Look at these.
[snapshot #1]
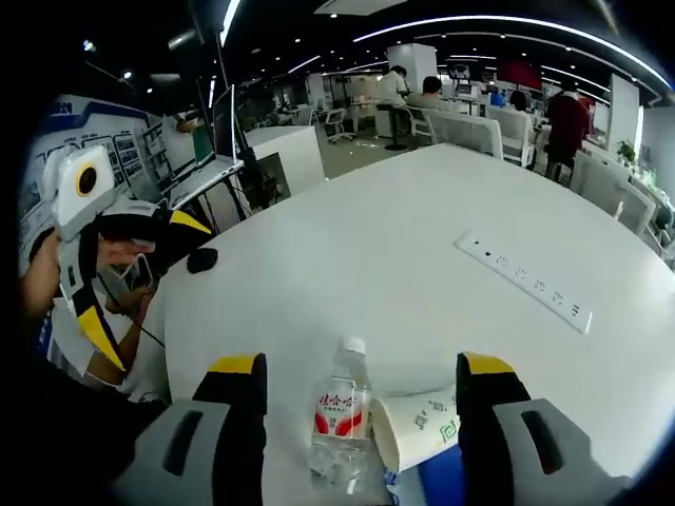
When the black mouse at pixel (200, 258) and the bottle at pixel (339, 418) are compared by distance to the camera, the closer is the bottle.
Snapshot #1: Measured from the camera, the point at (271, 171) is 171 centimetres away.
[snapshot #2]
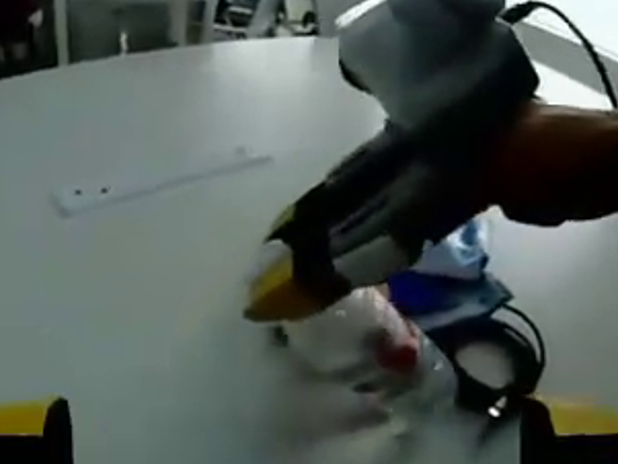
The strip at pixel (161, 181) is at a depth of 50 centimetres.
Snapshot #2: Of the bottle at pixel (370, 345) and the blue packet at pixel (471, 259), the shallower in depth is the bottle.
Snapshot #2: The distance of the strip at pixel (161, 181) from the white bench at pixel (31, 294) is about 21 centimetres.
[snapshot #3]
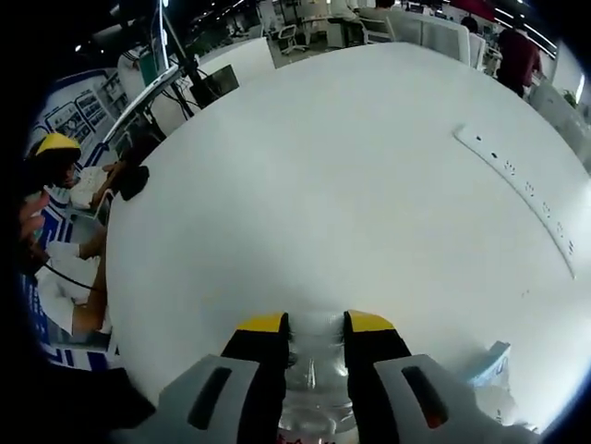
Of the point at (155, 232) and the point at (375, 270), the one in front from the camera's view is the point at (375, 270).
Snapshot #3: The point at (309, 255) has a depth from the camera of 16 centimetres.
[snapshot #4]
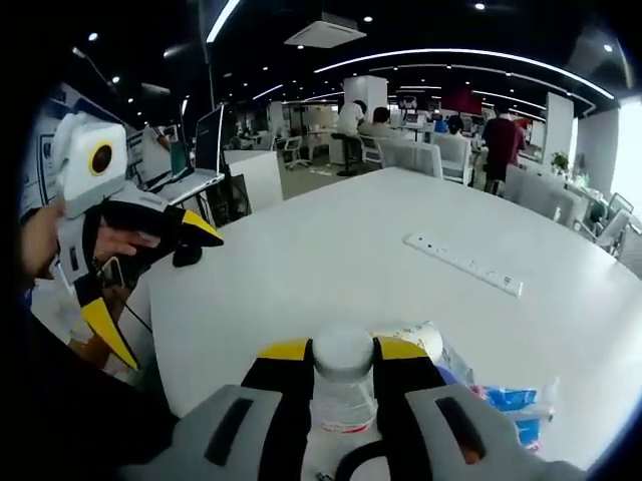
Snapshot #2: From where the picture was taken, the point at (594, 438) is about 8 centimetres away.
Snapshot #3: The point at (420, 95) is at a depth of 24 centimetres.
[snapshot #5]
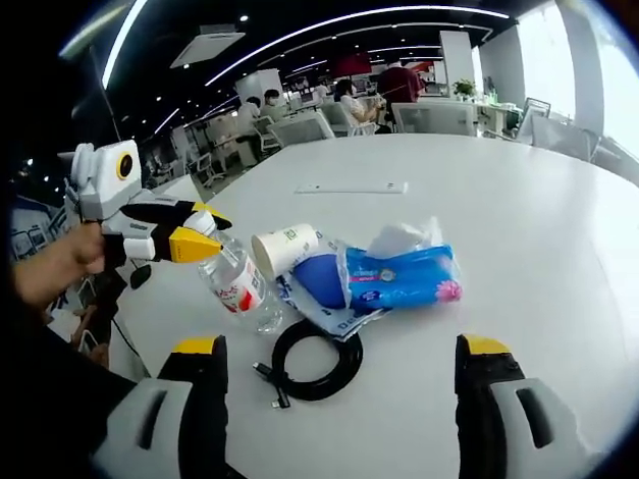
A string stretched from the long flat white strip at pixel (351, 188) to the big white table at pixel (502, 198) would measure 38 centimetres.
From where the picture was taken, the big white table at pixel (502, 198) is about 35 centimetres away.
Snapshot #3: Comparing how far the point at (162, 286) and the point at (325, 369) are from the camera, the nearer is the point at (325, 369).
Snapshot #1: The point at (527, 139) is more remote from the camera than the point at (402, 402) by 132 centimetres.
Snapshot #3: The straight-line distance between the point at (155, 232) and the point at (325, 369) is 26 centimetres.
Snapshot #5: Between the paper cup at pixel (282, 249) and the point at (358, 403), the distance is 21 centimetres.
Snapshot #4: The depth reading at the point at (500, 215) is 59 centimetres.
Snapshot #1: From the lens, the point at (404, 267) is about 36 centimetres away.
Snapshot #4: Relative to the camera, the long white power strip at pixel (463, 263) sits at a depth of 41 centimetres.
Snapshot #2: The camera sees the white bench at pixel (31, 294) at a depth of 35 centimetres.
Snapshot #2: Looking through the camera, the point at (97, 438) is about 26 centimetres away.
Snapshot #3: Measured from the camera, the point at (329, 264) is 15 centimetres away.
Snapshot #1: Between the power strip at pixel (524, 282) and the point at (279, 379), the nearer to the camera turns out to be the point at (279, 379).
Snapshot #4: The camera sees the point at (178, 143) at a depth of 104 centimetres.
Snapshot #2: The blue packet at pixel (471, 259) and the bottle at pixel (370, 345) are 18 centimetres apart.
